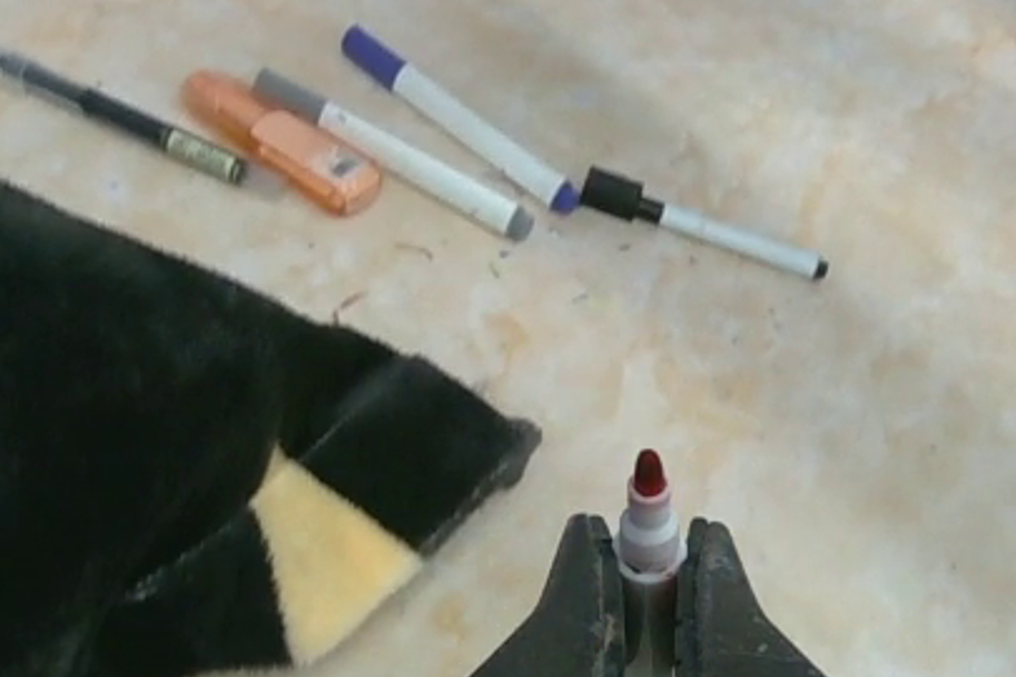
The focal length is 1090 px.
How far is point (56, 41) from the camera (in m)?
0.416
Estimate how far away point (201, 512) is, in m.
0.241
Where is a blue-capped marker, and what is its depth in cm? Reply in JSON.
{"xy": [377, 58], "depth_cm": 44.5}
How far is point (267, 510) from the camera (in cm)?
27.0
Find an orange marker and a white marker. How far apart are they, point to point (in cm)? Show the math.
Orange marker: pixel (332, 176), depth ≈ 39.4 cm
White marker: pixel (282, 94), depth ≈ 41.8 cm
Offset in the image plane ≈ 4.6 cm
Depth offset = 41.8 - 39.4 = 2.4 cm
Distance = √(offset in the image plane² + depth offset²) = √(4.6² + 2.4²) = 5.2 cm
